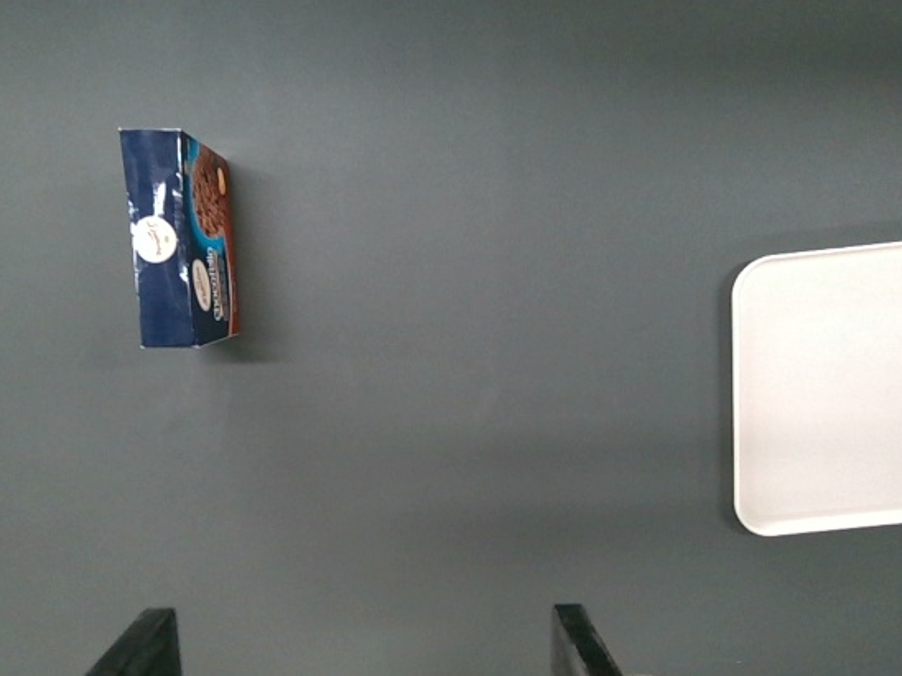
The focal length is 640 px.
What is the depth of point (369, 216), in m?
0.564
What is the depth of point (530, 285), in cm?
57.2
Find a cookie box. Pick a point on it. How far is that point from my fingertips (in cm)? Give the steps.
Where the fingertips would meet: at (359, 606), depth ≈ 16.3 cm
Cookie box: at (181, 239), depth ≈ 45.7 cm
Ahead = object depth - fingertip depth = 45.7 - 16.3 = 29.4 cm
Right of the fingertips ≈ -14.9 cm
Down from the fingertips ≈ -16.9 cm
Total distance = √(ahead² + right² + down²) = √(29.4² + (-14.9)² + (-16.9)²) = 37.0 cm
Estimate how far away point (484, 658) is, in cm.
64.3
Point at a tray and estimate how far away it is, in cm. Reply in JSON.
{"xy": [838, 393], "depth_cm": 58.8}
